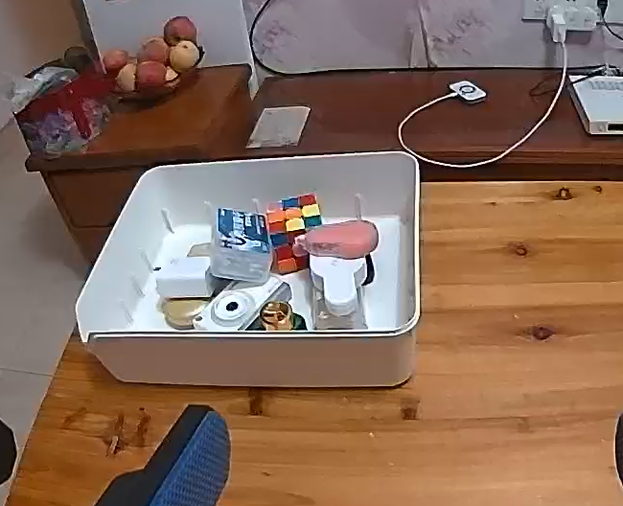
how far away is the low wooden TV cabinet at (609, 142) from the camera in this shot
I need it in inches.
45.3 inches
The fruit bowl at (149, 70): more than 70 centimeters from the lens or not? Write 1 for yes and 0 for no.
1
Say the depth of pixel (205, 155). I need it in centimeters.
121.3 centimeters
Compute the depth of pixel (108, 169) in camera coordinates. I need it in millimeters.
1267 millimeters
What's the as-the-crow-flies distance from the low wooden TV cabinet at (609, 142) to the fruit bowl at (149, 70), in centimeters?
104.4 centimeters
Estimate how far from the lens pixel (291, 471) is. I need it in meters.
0.449 meters
